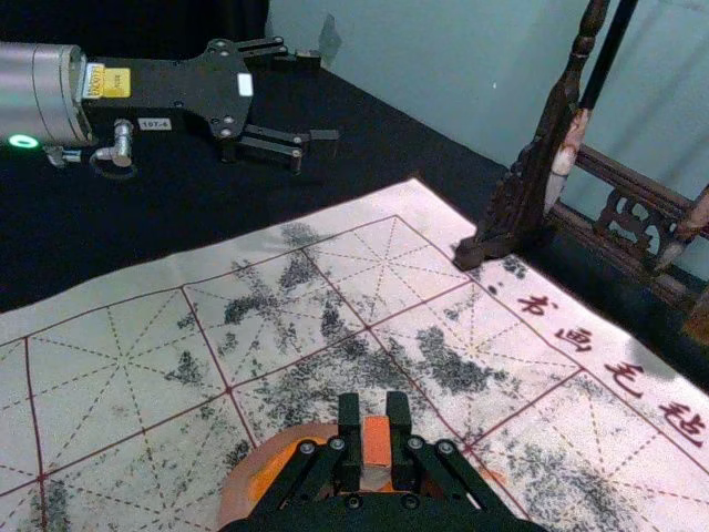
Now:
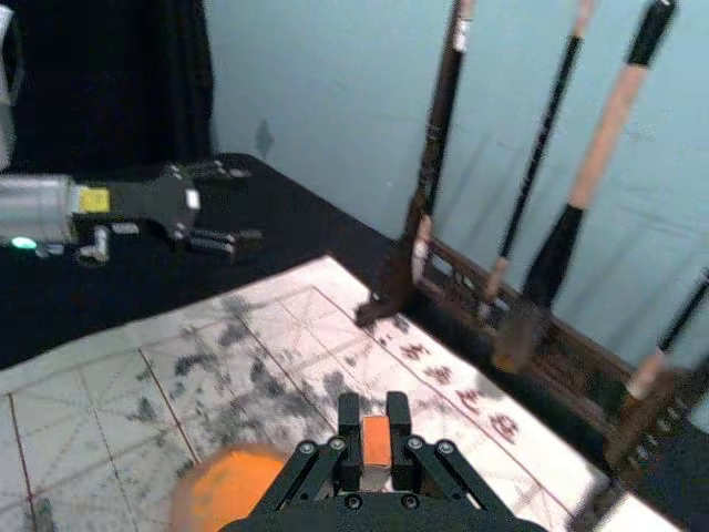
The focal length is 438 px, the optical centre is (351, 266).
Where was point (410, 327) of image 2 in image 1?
[529, 273]
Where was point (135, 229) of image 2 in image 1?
[168, 126]
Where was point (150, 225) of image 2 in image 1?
[187, 119]
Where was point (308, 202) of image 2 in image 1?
[383, 115]
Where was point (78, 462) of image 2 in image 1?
[101, 433]
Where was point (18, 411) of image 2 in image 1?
[33, 362]
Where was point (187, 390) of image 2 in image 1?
[240, 344]
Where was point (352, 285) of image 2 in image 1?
[448, 215]
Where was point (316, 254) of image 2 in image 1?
[399, 176]
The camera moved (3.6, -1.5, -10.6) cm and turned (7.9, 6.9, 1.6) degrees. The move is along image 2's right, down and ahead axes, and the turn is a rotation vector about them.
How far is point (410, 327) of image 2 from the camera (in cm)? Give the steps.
Match in image 1: (529, 273)
Lens distortion: small
Corrected for the turn = (529, 273) rotated by (-7.9, -6.9, -1.6) degrees = (473, 328)
Shift in x = 473 - 410 = 63 px
Pixels from centre = 473 - 351 = 122 px
Depth = (focal length * move right - pixels from centre * move ahead) / shift = (438 * 3.6 - 122 * (-10.6)) / 63 = (1576.8 - (-1293.2)) / 63 = 2870 / 63 = 45.6 cm
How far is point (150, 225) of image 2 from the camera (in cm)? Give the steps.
Match in image 1: (187, 119)
Lens distortion: small
Corrected for the turn = (187, 119) rotated by (-7.9, -6.9, -1.6) degrees = (128, 183)
Shift in y = 183 - 225 = -42 px
Pixels from centre = 183 - 266 = -83 px
Depth = (focal length * move down - pixels from centre * move ahead) / shift = (438 * (-1.5) - (-83) * (-10.6)) / (-42) = (-657 - 879.8) / (-42) = -1536.8 / (-42) = 36.6 cm
